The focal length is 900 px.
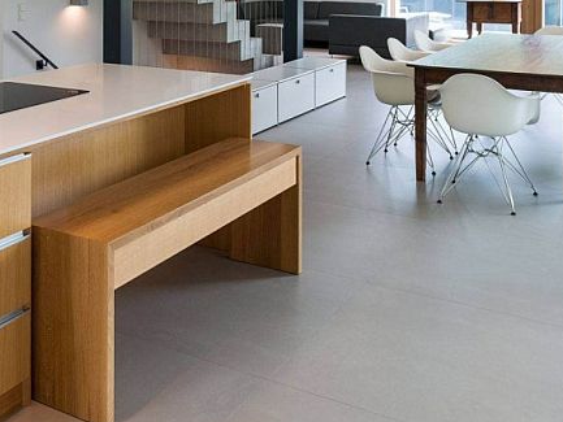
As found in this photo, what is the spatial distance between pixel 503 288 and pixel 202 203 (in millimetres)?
1654

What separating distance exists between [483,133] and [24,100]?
3.26 metres

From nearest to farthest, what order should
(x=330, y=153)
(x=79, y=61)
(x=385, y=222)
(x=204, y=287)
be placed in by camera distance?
(x=204, y=287)
(x=385, y=222)
(x=330, y=153)
(x=79, y=61)

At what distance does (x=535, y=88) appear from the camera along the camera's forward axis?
6.01 meters

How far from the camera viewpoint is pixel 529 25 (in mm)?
11582

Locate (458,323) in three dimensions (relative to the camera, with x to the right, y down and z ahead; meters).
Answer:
(0.74, 0.47, 3.93)

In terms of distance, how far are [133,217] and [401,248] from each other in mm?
2076

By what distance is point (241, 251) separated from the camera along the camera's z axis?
15.1ft

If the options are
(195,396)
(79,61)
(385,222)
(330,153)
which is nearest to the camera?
(195,396)

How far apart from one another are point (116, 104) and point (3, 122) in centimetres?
54

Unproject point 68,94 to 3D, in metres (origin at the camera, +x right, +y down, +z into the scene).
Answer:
(-0.91, -0.50, 3.76)

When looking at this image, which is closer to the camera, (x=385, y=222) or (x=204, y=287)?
(x=204, y=287)

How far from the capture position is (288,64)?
367 inches

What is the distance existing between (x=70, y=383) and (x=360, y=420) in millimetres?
977

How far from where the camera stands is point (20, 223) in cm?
290

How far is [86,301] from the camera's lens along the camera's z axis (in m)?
2.91

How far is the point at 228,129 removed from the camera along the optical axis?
14.7 ft

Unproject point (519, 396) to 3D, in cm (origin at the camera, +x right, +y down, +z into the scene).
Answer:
(82, 65, 331)

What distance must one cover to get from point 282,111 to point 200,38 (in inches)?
49.9

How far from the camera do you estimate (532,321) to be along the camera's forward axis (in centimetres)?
399

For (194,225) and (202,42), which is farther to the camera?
(202,42)

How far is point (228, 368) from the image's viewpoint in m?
3.43

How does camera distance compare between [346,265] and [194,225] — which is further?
[346,265]
